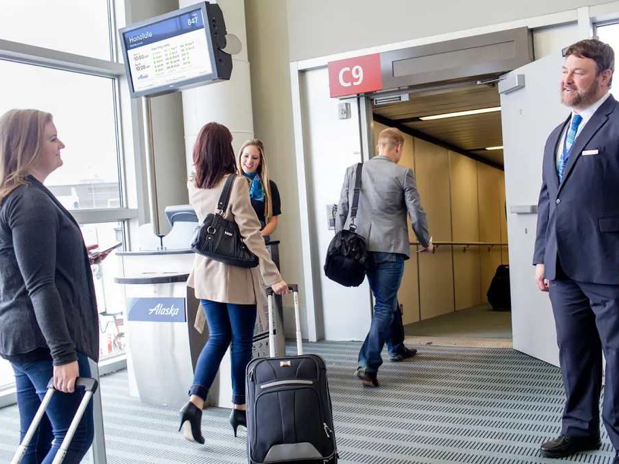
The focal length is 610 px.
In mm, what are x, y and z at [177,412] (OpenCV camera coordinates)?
(-806, 1102, 3740)

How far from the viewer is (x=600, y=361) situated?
2648mm

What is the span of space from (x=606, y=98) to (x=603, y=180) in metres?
0.35

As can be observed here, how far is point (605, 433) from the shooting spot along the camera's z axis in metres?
2.94

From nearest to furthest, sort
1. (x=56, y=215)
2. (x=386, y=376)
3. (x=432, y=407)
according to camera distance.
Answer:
1. (x=56, y=215)
2. (x=432, y=407)
3. (x=386, y=376)

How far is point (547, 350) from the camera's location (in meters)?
4.21

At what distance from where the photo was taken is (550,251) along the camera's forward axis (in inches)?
103

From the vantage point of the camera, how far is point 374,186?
4.15 metres

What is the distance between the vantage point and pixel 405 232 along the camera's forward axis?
410cm

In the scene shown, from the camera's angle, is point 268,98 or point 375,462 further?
point 268,98

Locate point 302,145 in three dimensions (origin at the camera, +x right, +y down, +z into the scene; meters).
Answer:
(-0.06, -0.77, 5.40)

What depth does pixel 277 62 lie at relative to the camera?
556 centimetres

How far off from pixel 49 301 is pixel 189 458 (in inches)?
61.3

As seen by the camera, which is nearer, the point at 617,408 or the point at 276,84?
the point at 617,408

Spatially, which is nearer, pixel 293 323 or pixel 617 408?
pixel 617 408

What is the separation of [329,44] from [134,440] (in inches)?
140

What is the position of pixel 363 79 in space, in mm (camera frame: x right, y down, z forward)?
(438, -1241, 4959)

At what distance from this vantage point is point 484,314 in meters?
7.43

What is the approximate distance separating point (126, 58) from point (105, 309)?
2220mm

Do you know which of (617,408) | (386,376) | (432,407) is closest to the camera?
(617,408)

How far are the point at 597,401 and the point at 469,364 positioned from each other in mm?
1758

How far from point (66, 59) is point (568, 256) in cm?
406

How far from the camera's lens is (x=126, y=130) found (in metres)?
5.38
